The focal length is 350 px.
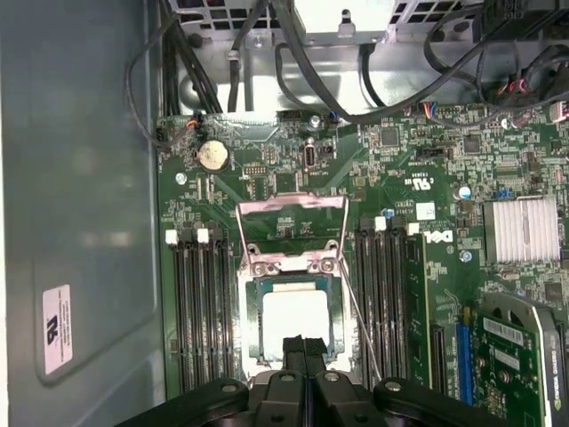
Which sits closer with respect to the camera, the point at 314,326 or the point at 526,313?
the point at 526,313

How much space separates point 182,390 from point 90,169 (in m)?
0.163

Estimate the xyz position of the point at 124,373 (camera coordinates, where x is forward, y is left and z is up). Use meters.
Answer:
(0.189, 0.087, -0.084)

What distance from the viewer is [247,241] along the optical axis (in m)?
0.244

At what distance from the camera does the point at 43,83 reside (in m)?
0.128

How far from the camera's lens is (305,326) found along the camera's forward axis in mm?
236

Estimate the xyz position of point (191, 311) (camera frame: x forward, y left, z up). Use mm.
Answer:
(242, 64, -65)

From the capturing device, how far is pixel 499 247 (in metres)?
0.237

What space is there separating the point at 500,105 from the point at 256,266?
199 millimetres

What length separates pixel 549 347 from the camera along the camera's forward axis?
175 mm

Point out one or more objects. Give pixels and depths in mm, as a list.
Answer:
- cpu (289, 321): 236 mm

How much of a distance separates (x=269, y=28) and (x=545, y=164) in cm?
22.2

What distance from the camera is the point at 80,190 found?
0.502ft

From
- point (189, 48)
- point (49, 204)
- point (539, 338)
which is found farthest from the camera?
point (189, 48)

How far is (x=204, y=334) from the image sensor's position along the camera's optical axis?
24.3 cm

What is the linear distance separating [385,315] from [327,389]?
0.497ft

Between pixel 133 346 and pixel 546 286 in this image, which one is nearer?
pixel 133 346

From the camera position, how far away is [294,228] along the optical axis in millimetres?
246
